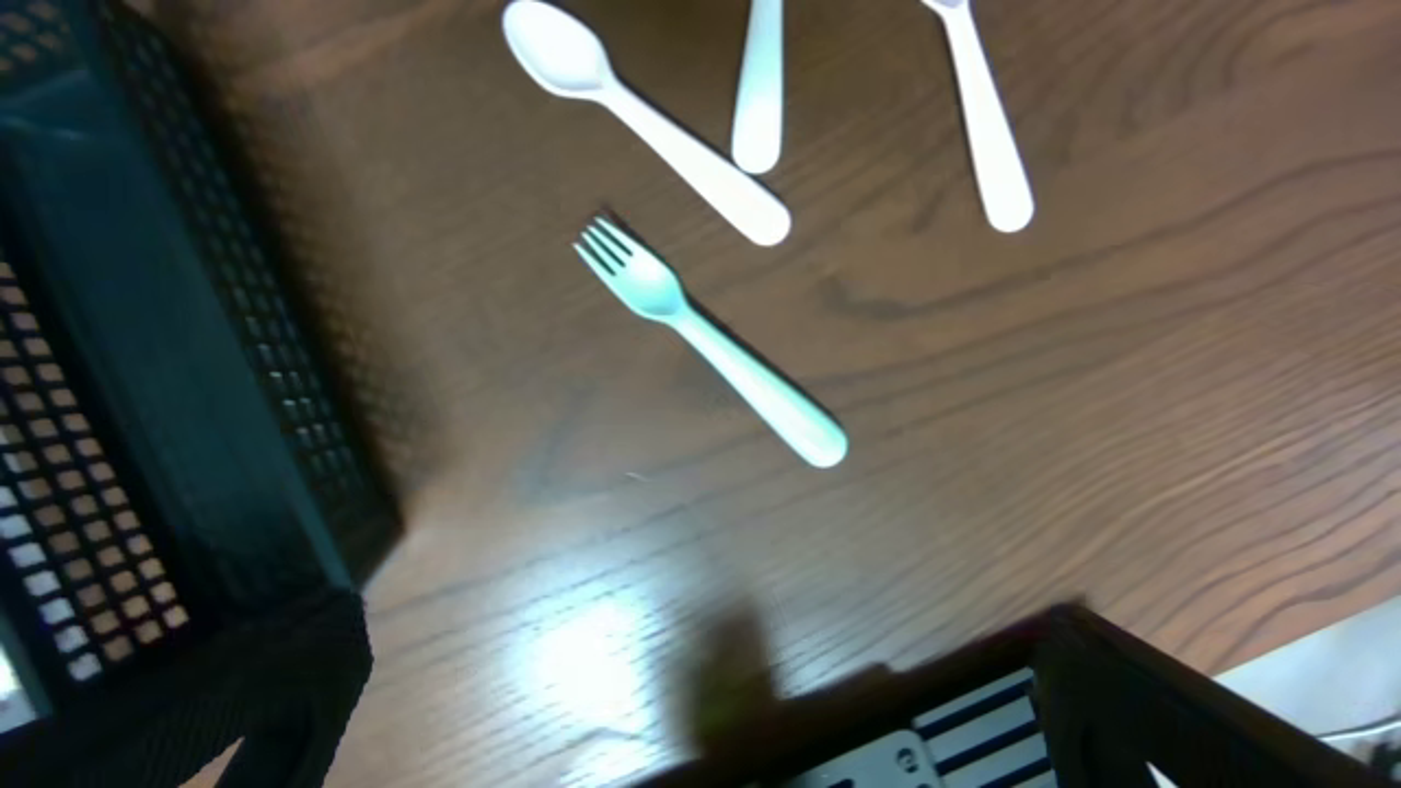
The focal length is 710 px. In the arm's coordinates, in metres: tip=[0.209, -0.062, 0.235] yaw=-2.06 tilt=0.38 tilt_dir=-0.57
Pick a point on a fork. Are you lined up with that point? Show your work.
Fork: at (644, 283)
Spot straight below the gripper: (679, 438)
Offset right in the image ≈ -0.016 m
Offset up in the image ≈ 0.073 m
Image right, in the arm's axes = (cos(yaw), sin(yaw)) = (cos(-2.06), sin(-2.06)) = (-0.470, -0.883)
Image up, in the arm's axes = (-sin(yaw), cos(yaw)) = (0.883, -0.470)
Move = offset right × image right + offset up × image up = -0.016 × (-0.470, -0.883) + 0.073 × (0.883, -0.470) = (0.072, -0.020) m
New position = tip + move = (0.209, -0.062) + (0.072, -0.020) = (0.281, -0.082) m
Distance to move = √(0.072² + (-0.020)²) = 0.075 m
Lined up (within 0.02 m)? 0.075 ≥ 0.02, so no
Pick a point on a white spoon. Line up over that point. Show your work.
White spoon: at (557, 47)
Spot straight below the gripper: (679, 438)
Offset right in the image ≈ -0.056 m
Offset up in the image ≈ 0.178 m
Image right, in the arm's axes = (cos(yaw), sin(yaw)) = (cos(-2.06), sin(-2.06)) = (-0.470, -0.883)
Image up, in the arm's axes = (-sin(yaw), cos(yaw)) = (0.883, -0.470)
Move = offset right × image right + offset up × image up = -0.056 × (-0.470, -0.883) + 0.178 × (0.883, -0.470) = (0.183, -0.034) m
New position = tip + move = (0.209, -0.062) + (0.183, -0.034) = (0.392, -0.096) m
Distance to move = √(0.183² + (-0.034)²) = 0.186 m
Lined up already (within 0.02 m)? 0.186 ≥ 0.02, so no
